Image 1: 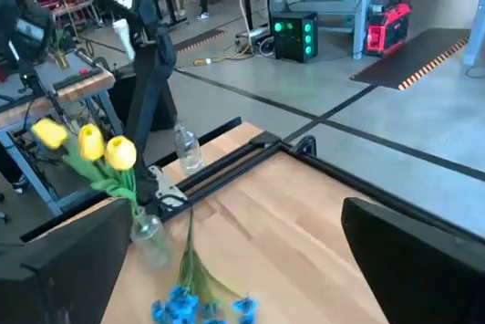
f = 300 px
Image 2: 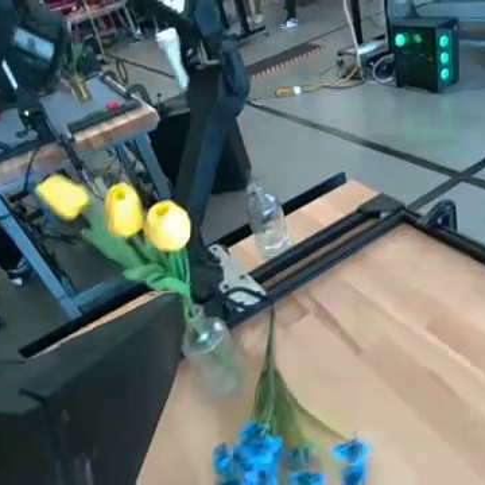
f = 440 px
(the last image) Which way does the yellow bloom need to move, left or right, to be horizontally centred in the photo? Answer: right
